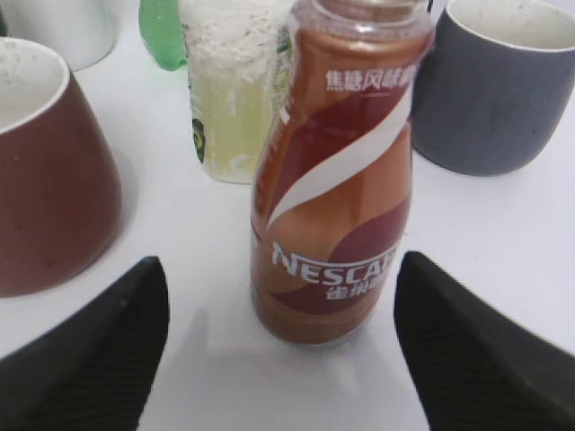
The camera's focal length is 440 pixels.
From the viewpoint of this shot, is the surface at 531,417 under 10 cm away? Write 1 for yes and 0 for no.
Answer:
1
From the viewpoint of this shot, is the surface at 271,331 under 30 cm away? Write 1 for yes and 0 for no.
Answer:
1
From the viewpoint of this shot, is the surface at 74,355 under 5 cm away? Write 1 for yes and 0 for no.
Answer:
0
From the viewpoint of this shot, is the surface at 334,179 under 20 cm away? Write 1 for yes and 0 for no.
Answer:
1
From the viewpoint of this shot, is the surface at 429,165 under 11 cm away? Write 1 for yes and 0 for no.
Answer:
0
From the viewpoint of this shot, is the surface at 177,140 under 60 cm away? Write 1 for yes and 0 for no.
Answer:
1
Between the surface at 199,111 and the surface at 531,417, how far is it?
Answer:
~19.5 cm.
